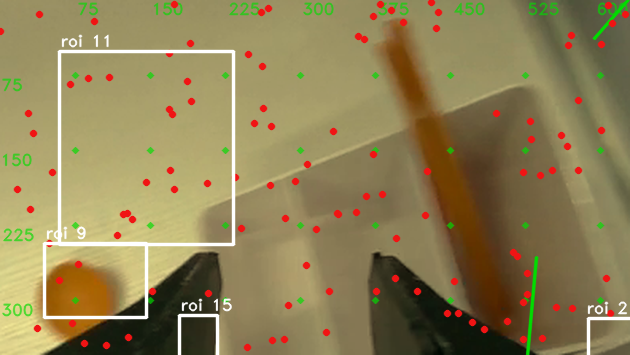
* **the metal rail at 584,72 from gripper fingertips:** 30.8cm
